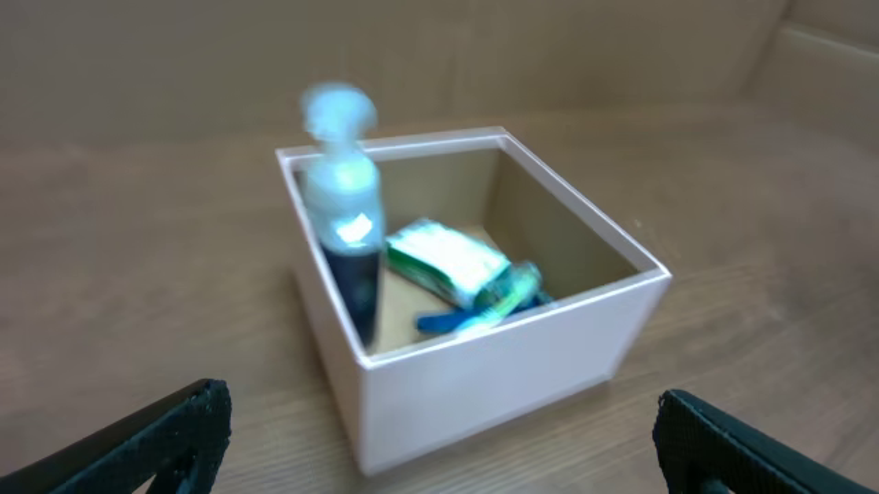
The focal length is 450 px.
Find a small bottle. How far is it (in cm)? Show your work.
Position in the image: (344, 184)
Edges: (333, 84), (352, 320)
Size in pixels = √((352 − 333)² + (320 − 84)²) = 237 px
Actual size ≈ 13.9 cm
Distance = focal length × actual size / size in pixels = 450 × 13.9 / 237 = 26.4 cm
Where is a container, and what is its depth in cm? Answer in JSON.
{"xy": [426, 390], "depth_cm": 21.0}
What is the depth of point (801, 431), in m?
0.301
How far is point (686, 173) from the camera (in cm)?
58.6
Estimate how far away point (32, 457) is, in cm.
23.4
